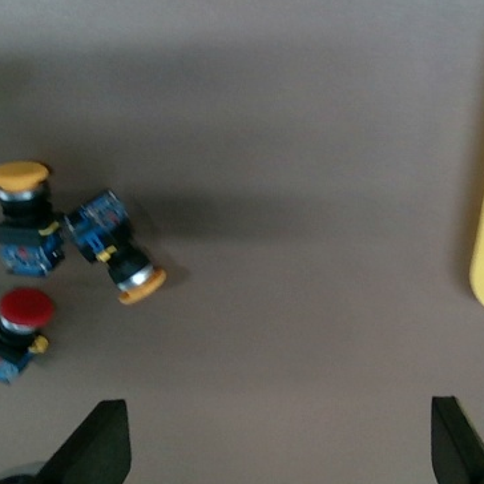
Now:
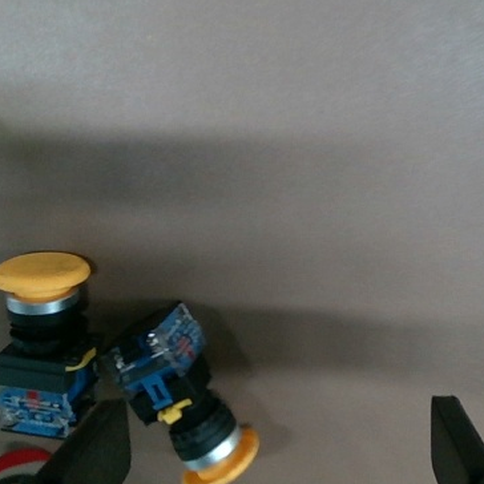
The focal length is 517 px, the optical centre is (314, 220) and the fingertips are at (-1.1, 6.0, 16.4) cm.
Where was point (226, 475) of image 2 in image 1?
[141, 291]
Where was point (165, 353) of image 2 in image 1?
[96, 219]
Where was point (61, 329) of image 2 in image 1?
[34, 209]
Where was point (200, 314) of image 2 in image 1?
[122, 198]
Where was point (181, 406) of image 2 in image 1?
[111, 252]
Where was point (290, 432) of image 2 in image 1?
[189, 272]
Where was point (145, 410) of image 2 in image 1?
[89, 254]
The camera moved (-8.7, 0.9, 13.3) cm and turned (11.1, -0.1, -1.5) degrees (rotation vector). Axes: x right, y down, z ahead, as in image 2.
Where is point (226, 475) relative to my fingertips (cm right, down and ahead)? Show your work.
Match in image 1: (141, 291)
Lens distortion: small
With the camera's turn undone = (141, 291) rotated by (-11.1, 0.1, 1.5) degrees = (131, 392)
Shift in x = 131 − 226 = -95 px
Pixels from centre = 131 − 314 = -183 px
Depth = (focal length × move right − pixels from centre × move ahead) / shift = (517 × (-8.7) − (-183) × 13.3) / (-95) = (-4497.9 − (-2433.9)) / (-95) = -2064 / (-95) = 21.7 cm
Right of the camera = (x − centre x) × depth / focal length = (226 − 314) × 21.7 / 517 = -3.7 cm
Down from the camera = (y − centre y) × depth / focal length = (475 − 220) × 21.7 / 517 = 10.7 cm
Offset = (right, down, depth) − fingertips = (-3.7, 10.7, 21.7) − (-1.1, 6.0, 16.4) = (-2.6, 4.7, 5.3) cm
Between the fingers? no
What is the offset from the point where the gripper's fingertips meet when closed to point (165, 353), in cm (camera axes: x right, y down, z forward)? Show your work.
Match in image 1: (96, 219)
Lens distortion: small
With the camera's turn undone = (96, 219) rotated by (-11.1, 0.1, 1.5) degrees = (92, 314)
Shift in x = 92 − 165 = -73 px
Pixels from centre = 92 − 314 = -222 px
Depth = (focal length × move right − pixels from centre × move ahead) / shift = (517 × (-8.7) − (-222) × 13.3) / (-73) = (-4497.9 − (-2952.6)) / (-73) = -1545.3 / (-73) = 21.2 cm
Right of the camera = (x − centre x) × depth / focal length = (165 − 314) × 21.2 / 517 = -6.1 cm
Down from the camera = (y − centre y) × depth / focal length = (353 − 220) × 21.2 / 517 = 5.5 cm
Offset = (right, down, depth) − fingertips = (-6.1, 5.5, 21.2) − (-1.1, 6.0, 16.4) = (-5.0, -0.5, 4.8) cm
Between the fingers? no
